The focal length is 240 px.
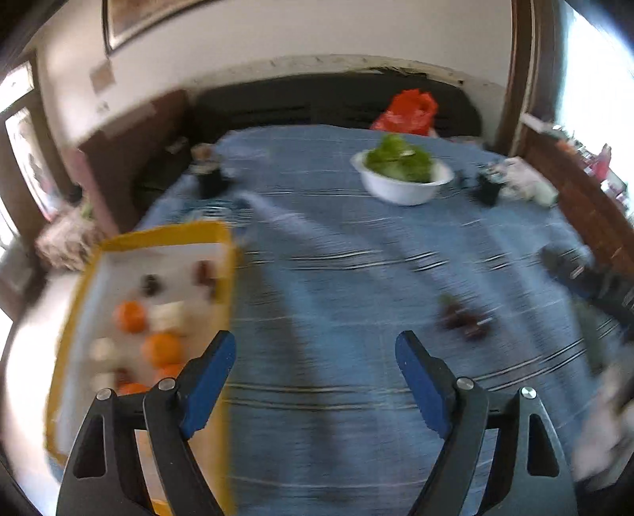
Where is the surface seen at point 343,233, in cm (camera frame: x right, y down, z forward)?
(3.4, -4.2, 30.0)

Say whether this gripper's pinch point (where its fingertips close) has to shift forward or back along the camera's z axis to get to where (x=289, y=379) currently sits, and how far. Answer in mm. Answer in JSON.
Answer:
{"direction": "forward", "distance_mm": 65}

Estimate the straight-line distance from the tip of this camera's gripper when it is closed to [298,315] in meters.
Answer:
0.103

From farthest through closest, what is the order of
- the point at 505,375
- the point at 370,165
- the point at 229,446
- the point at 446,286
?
1. the point at 370,165
2. the point at 446,286
3. the point at 505,375
4. the point at 229,446

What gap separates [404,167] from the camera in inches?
13.15

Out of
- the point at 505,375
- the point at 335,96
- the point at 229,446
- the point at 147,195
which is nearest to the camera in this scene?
the point at 229,446

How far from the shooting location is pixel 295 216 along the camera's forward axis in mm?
319

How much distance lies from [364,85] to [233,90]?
0.809 m

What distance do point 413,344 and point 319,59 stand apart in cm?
170.7

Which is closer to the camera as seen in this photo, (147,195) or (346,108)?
(147,195)

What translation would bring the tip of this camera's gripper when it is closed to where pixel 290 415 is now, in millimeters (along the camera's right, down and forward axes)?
(-21, 88, 44)

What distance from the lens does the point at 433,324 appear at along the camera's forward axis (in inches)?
8.84

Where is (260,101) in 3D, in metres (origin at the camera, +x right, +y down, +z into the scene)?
(-0.343, -1.013, 1.217)

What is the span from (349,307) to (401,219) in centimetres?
15.6

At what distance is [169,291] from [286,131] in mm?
492

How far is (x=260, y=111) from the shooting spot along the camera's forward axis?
1248 millimetres

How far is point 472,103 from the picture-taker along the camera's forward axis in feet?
3.603

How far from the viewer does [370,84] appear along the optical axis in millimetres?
1113

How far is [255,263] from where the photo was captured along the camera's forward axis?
280 millimetres

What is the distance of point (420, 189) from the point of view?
0.307m

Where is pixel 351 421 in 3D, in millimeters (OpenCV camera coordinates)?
(28, 125, 168)

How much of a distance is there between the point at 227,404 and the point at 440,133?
5.127 feet

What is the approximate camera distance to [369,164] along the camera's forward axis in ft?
1.099

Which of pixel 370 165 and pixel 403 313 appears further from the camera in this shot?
pixel 370 165

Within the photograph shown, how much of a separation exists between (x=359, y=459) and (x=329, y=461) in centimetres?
2.4

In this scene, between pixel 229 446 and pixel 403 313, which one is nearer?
pixel 229 446

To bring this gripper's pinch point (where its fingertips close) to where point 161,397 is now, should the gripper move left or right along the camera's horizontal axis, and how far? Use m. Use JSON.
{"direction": "left", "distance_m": 0.054}
